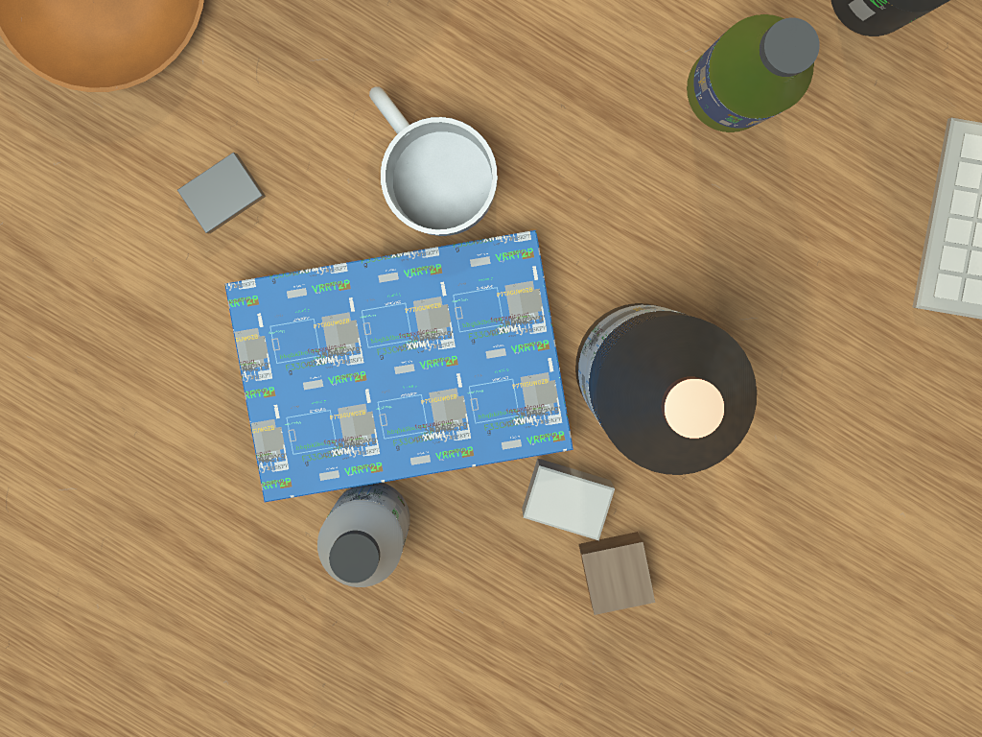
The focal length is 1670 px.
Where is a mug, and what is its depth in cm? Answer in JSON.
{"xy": [435, 172], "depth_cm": 113.8}
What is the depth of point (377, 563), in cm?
100.9
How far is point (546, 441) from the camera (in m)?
1.092
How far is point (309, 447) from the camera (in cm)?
109.2
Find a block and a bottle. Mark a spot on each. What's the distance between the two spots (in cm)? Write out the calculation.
Block: pixel (568, 499), depth ≈ 111.2 cm
Bottle: pixel (364, 534), depth ≈ 101.2 cm
Offset across the image ≈ 12.8 cm
Depth offset = 111.2 - 101.2 = 10.0 cm
Straight-line distance = √(offset across the image² + depth offset²) = √(12.8² + 10.0²) = 16.2 cm
